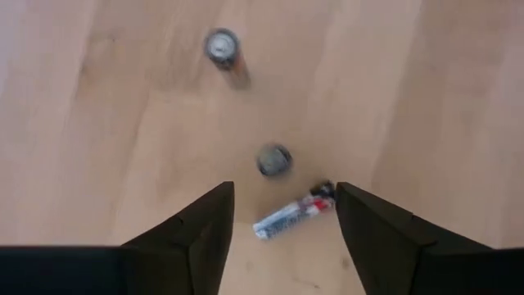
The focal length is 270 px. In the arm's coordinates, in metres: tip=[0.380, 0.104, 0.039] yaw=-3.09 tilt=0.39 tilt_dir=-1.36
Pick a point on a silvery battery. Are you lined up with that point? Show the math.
Silvery battery: pixel (292, 216)
Going straight down, the gripper lands at: (286, 185)
Offset right in the picture ≈ 0.002 m
Offset up in the picture ≈ -0.016 m
Picture right, in the arm's axes = (cos(yaw), sin(yaw)) = (cos(-3.09), sin(-3.09)) = (-0.999, -0.052)
Picture up, in the arm's axes = (-sin(yaw), cos(yaw)) = (0.052, -0.999)
Move = offset right * picture right + offset up * picture up = 0.002 * (-0.999, -0.052) + (-0.016) * (0.052, -0.999) = (-0.003, 0.016) m
New position = tip + move = (0.380, 0.104) + (-0.003, 0.016) = (0.377, 0.120) m
Distance to move = sqrt((-0.003)^2 + 0.016^2) = 0.016 m
Lined up (within 0.02 m)? 0.016 < 0.02, so yes
